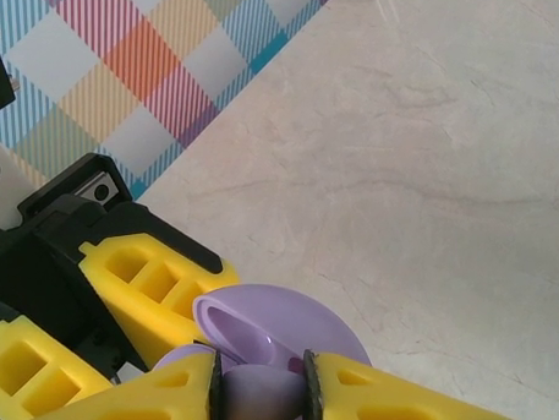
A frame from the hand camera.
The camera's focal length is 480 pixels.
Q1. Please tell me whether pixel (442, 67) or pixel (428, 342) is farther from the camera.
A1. pixel (442, 67)

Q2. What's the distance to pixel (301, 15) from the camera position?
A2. ~823mm

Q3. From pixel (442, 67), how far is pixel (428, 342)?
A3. ~322mm

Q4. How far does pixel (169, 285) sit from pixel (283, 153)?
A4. ~485mm

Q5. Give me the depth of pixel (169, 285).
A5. ~130mm

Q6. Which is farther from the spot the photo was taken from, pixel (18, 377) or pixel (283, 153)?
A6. pixel (283, 153)

